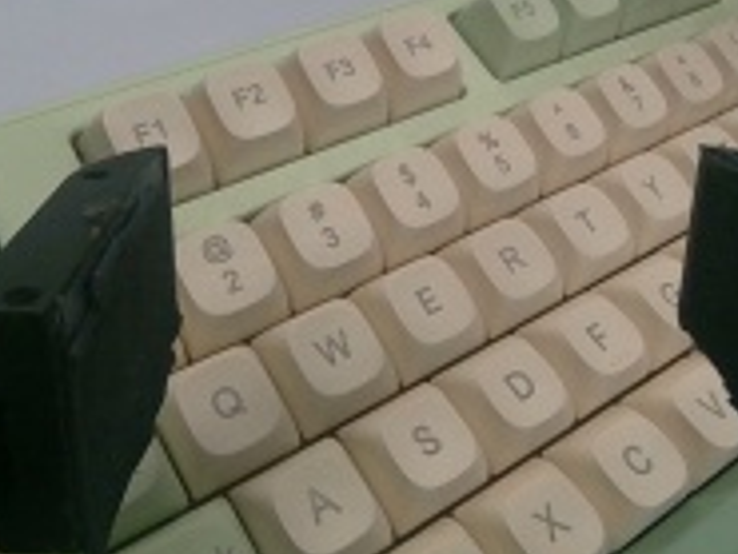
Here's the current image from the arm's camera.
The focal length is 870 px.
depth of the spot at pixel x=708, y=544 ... 13.7 centimetres
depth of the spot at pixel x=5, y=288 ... 6.9 centimetres
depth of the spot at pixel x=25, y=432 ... 6.9 centimetres
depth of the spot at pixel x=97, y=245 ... 7.7 centimetres
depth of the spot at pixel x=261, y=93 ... 15.0 centimetres
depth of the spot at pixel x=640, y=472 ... 13.8 centimetres
